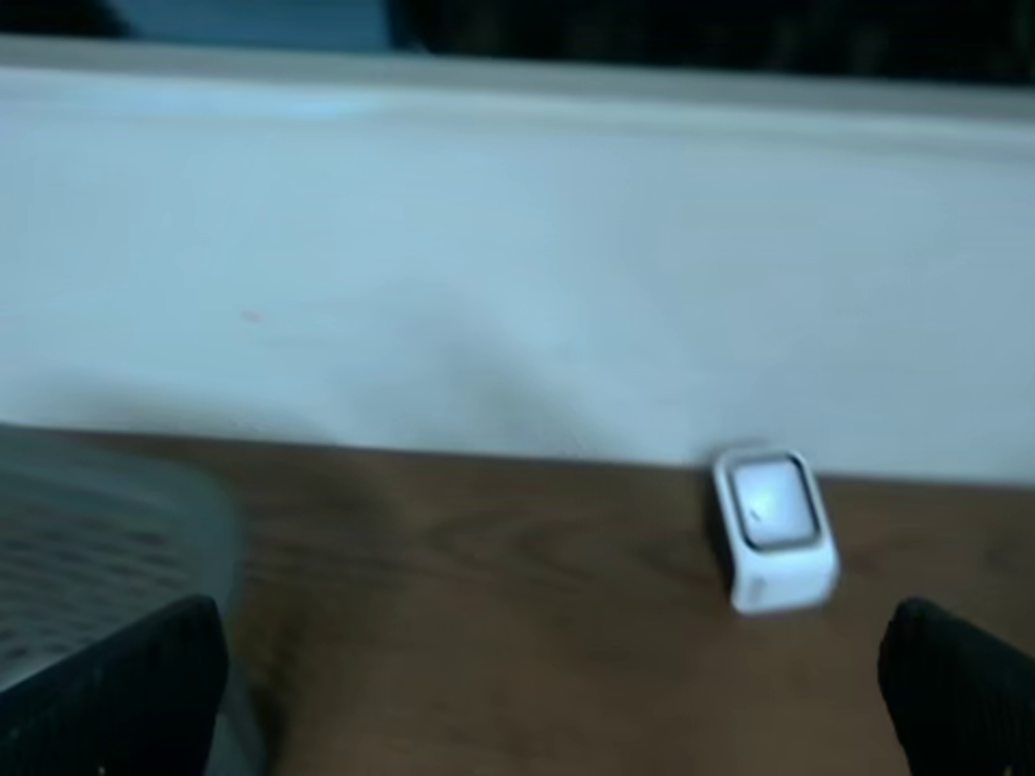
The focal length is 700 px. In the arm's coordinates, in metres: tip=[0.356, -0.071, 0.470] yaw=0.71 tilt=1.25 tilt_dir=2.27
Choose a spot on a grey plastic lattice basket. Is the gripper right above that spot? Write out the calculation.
Grey plastic lattice basket: pixel (33, 537)
Where the gripper would land: below the picture
Gap right in the picture ≈ -0.288 m
Gap up in the picture ≈ 0.182 m
Picture right, in the arm's axes = (cos(yaw), sin(yaw)) = (cos(0.71), sin(0.71)) = (0.758, 0.652)
Picture up, in the arm's axes = (-sin(yaw), cos(yaw)) = (-0.652, 0.758)
Move = gap right × picture right + gap up × picture up = -0.288 × (0.758, 0.652) + 0.182 × (-0.652, 0.758) = (-0.337, -0.050) m
Target = tip + move = (0.356, -0.071) + (-0.337, -0.050) = (0.019, -0.121) m
Length of the move = √((-0.337)² + (-0.050)²) = 0.341 m
Lined up (within 0.02 m)? 0.341 ≥ 0.02, so no
